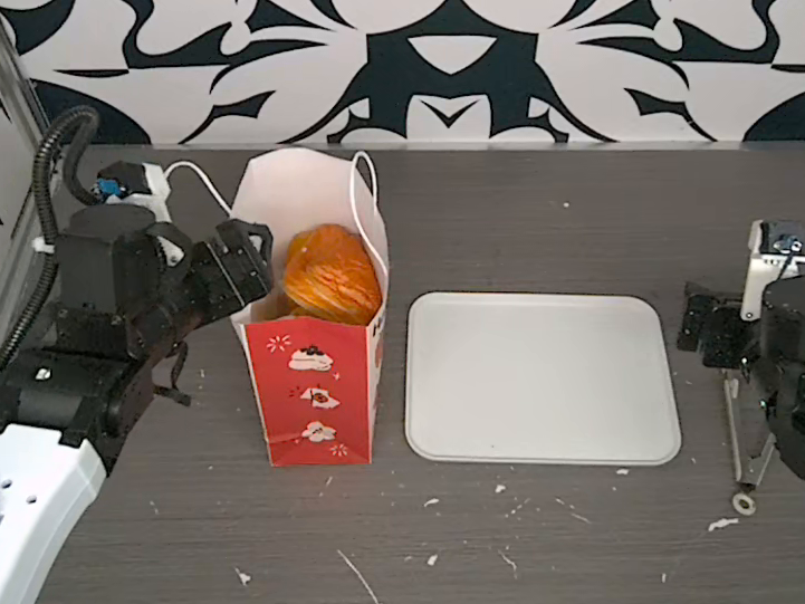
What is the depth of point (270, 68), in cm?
116.7
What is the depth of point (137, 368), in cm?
55.3
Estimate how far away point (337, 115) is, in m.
1.231
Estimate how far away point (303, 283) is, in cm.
86.3
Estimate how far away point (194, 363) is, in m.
0.678
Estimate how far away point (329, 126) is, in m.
1.247
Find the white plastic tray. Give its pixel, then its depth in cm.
(491, 377), 98.5 cm
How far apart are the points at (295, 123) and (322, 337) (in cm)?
56.8
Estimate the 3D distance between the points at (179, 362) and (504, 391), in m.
0.425
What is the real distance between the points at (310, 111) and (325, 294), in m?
0.447
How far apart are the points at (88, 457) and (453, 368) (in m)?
0.544
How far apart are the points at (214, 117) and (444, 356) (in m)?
0.509
